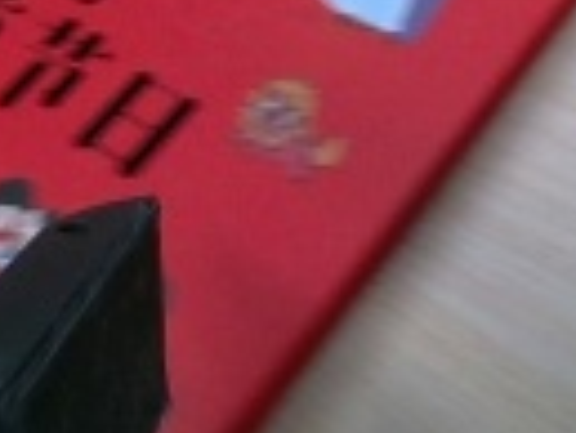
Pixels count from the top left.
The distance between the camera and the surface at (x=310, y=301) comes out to 12.5 centimetres.
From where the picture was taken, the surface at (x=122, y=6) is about 15.3 centimetres away.
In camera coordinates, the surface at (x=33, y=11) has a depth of 15.6 centimetres.
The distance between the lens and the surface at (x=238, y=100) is 14.1 centimetres.
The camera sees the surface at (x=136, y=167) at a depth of 13.9 centimetres.
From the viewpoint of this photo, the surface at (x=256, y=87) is 14.2 centimetres away.
